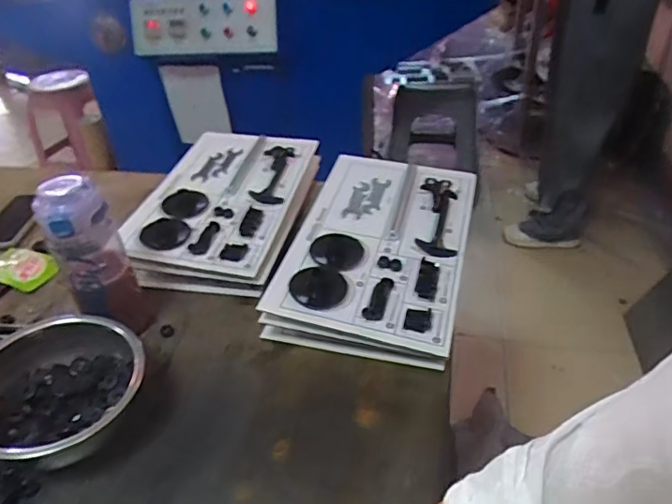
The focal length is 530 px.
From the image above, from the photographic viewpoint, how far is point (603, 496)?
24.8 cm

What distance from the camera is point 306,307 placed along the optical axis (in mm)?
617

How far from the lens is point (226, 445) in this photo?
53.6 centimetres

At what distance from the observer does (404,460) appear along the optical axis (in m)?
0.523

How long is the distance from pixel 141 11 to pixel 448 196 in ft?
4.233

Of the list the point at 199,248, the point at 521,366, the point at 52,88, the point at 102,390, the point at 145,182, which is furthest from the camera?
the point at 52,88

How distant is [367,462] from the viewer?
52.2cm

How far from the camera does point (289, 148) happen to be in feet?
3.073

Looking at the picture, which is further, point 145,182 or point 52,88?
point 52,88

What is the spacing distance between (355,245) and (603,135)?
160.7 cm

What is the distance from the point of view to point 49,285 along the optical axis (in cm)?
76.4

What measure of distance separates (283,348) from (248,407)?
0.089 metres

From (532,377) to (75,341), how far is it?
4.303ft

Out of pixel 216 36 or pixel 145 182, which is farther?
pixel 216 36

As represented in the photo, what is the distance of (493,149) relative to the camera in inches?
103.98

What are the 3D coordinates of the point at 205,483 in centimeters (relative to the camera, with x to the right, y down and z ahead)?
(-12.5, 22.3, 50.7)

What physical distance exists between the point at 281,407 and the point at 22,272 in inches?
18.63

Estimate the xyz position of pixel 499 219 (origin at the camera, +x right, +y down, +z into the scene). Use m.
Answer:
(0.682, -0.135, 2.204)

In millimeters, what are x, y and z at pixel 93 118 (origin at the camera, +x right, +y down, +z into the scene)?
(-969, -533, 2103)

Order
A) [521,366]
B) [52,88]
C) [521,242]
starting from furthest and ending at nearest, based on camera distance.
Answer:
[52,88], [521,242], [521,366]

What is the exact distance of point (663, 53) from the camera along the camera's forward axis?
2380 millimetres

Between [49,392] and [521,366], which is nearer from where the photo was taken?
[49,392]

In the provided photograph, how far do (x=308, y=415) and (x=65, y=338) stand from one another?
1.041 ft
